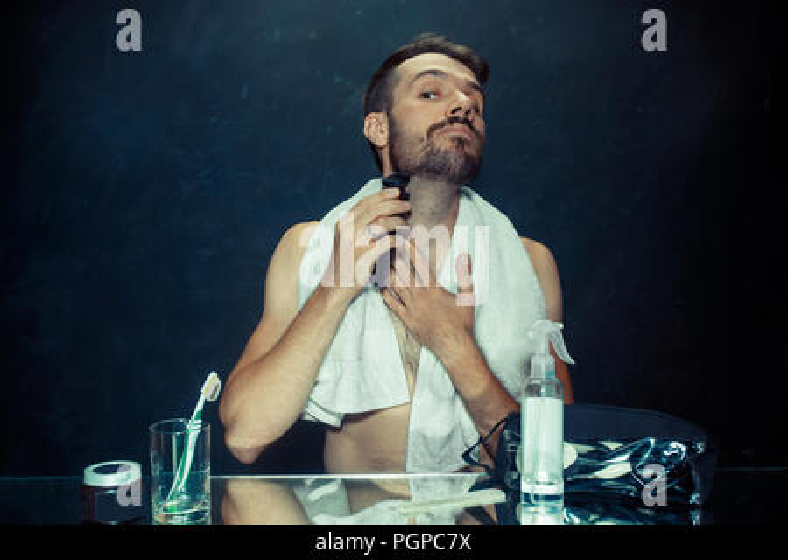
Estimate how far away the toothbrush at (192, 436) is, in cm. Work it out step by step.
Edges: (215, 371), (168, 502)
Real span across the view ≈ 21.1 cm
Span in pixels = √((215 - 168)² + (502 - 371)²) = 139 px
Focal length ≈ 650 px
Depth = focal length · real span / span in pixels = 650 · 21.1 / 139 = 98.7 cm
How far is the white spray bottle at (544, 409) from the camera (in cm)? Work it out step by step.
Edges: (552, 320), (538, 524)
Real span across the view ≈ 30.8 cm
Span in pixels = √((552 - 538)² + (524 - 320)²) = 204 px
Depth = focal length · real span / span in pixels = 650 · 30.8 / 204 = 98.1 cm
